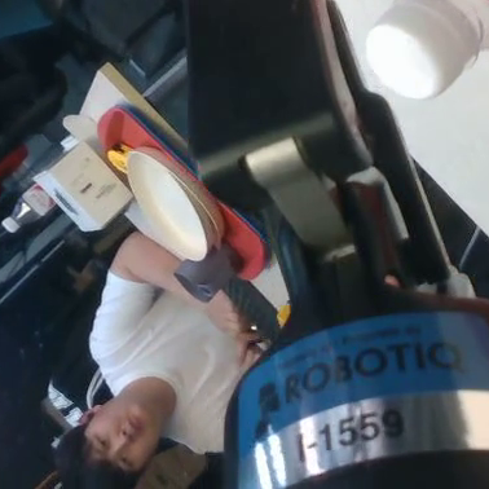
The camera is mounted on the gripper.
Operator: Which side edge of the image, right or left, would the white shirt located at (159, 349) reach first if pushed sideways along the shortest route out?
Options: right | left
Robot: left
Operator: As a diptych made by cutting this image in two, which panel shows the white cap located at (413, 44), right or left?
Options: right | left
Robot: right
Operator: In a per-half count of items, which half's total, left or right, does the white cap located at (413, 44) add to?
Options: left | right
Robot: right
